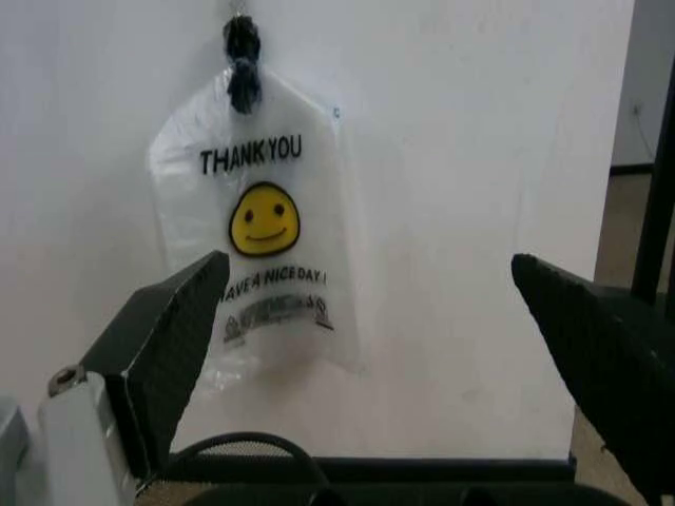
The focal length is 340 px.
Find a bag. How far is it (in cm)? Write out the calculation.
Position in the image: (259, 242)
Edges: (163, 238), (341, 211)
Span in pixels = sqrt((341 - 163)^2 + (238 - 211)^2) = 180 px
Actual span: about 26.1 cm
Depth = focal length * actual span / span in pixels = 340 * 26.1 / 180 = 49.3 cm
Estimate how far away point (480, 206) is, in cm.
52.0
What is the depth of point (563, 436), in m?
0.603
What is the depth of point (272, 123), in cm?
50.1
